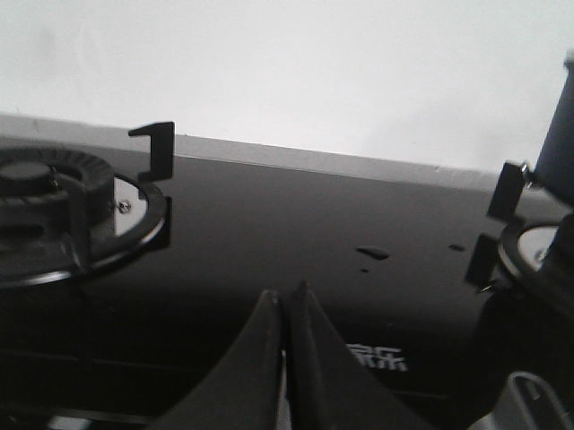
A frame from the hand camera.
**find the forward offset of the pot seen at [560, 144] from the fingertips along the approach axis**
Close to 7.2 in.

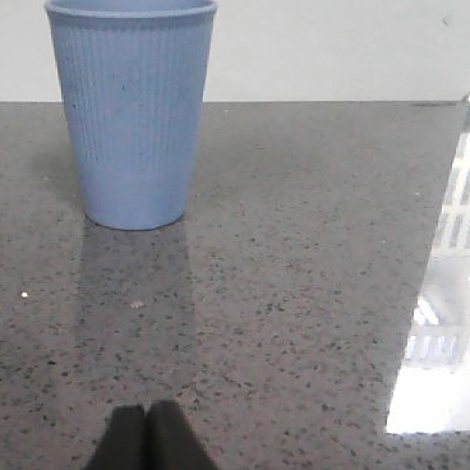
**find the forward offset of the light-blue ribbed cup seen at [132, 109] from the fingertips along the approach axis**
Close to 7.7 in.

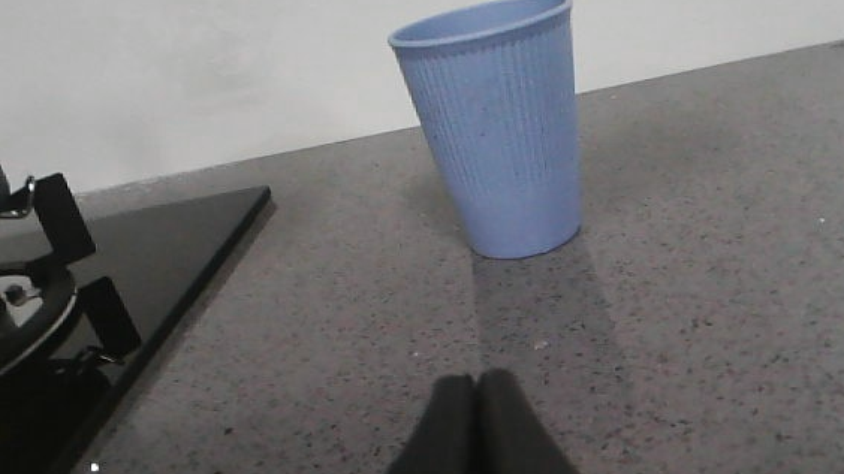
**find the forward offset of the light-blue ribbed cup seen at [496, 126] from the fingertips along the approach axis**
Close to 7.7 in.

